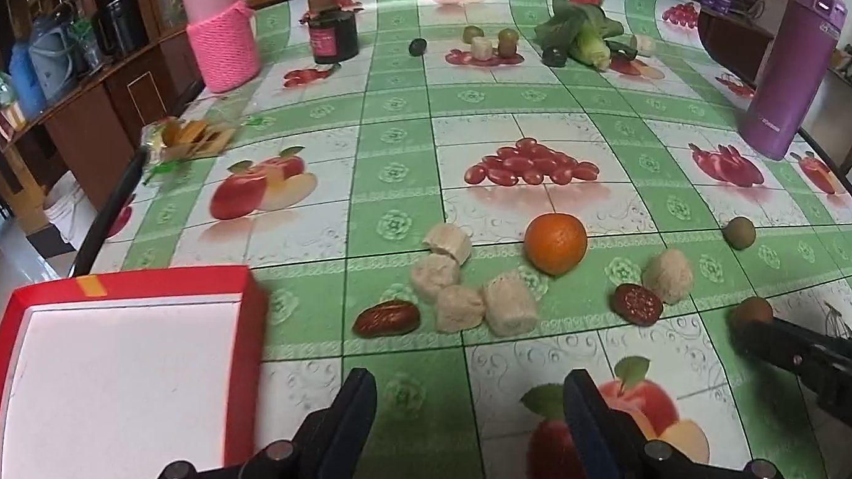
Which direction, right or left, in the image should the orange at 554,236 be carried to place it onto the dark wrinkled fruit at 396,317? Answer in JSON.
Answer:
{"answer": "left"}
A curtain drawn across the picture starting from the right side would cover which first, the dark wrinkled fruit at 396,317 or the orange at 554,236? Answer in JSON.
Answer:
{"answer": "the orange"}
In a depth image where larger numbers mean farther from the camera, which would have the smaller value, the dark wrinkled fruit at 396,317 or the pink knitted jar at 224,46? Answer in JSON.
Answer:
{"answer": "the dark wrinkled fruit"}
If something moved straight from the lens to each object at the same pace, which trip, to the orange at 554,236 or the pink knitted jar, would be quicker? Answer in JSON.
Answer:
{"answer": "the orange"}
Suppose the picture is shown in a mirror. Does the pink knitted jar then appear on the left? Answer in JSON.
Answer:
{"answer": "no"}
